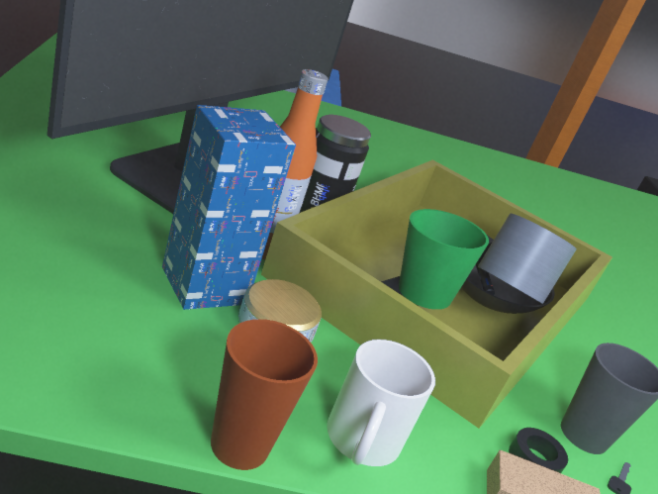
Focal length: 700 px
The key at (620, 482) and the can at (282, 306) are 38.1 centimeters apart.
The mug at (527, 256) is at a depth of 82.1 centimeters.
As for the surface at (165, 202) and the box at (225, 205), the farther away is the surface at (165, 202).
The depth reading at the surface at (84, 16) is 66.1 centimeters.
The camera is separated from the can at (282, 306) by 72.8 centimeters.
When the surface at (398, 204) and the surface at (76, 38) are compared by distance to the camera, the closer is the surface at (76, 38).
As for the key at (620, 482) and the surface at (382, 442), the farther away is the key at (620, 482).
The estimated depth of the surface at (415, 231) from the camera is 75.5 centimeters.
